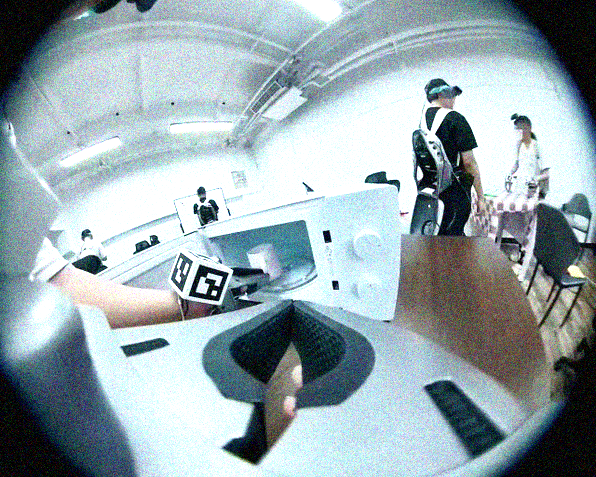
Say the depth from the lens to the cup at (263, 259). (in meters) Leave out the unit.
0.36
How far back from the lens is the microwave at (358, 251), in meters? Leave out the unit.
0.17
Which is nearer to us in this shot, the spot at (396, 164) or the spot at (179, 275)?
spot at (179, 275)
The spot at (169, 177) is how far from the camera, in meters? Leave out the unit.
2.71
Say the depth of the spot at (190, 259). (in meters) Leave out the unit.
0.20
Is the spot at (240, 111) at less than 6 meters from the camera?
yes
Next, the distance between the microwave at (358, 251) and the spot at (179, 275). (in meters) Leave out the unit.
0.28
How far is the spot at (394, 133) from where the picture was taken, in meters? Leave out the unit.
1.54
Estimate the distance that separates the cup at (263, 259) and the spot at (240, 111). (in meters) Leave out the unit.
3.77
